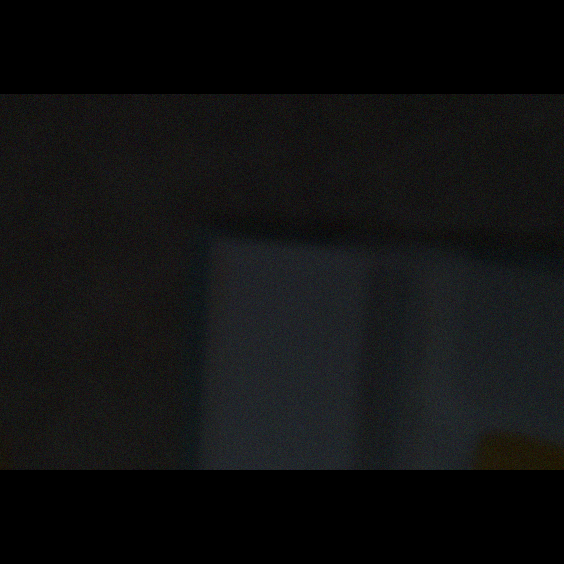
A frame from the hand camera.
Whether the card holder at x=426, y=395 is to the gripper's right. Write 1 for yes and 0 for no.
1
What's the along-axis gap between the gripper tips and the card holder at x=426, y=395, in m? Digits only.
0.066
